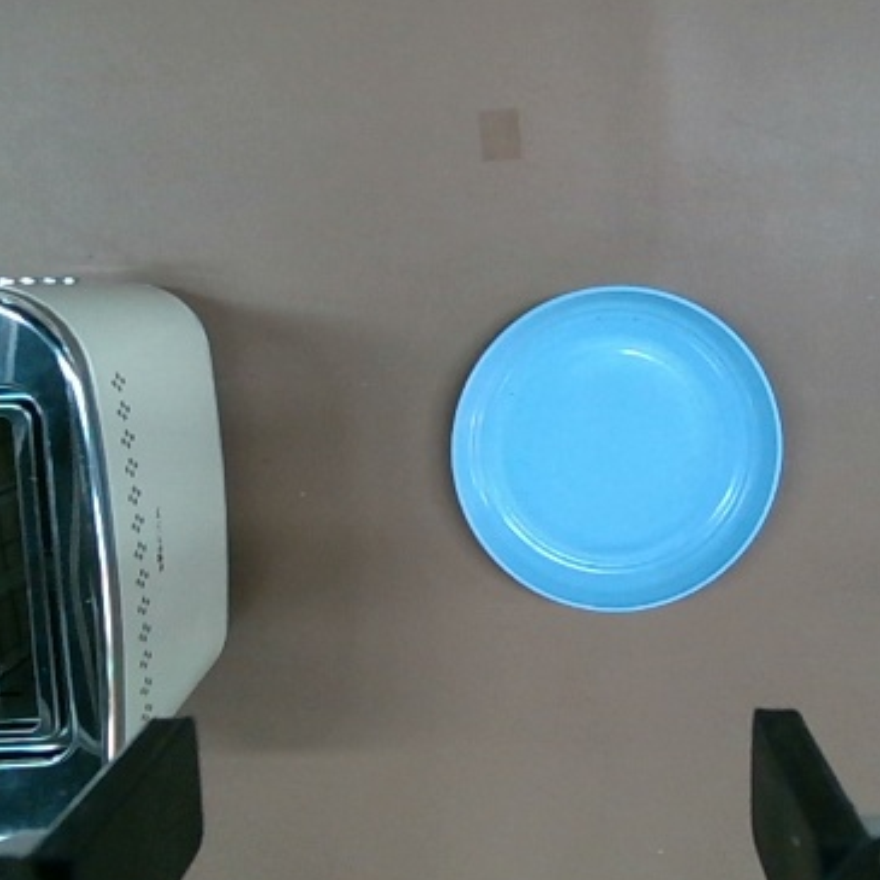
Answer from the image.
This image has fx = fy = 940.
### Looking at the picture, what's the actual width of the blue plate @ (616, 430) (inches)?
Just about 7.8 in.

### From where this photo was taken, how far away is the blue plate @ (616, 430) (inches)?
Around 22.6 in.

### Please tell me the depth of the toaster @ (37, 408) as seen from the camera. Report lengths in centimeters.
The toaster @ (37, 408) sits about 38.8 cm away.

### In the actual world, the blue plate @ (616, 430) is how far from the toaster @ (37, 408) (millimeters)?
Straight line: 318 mm.

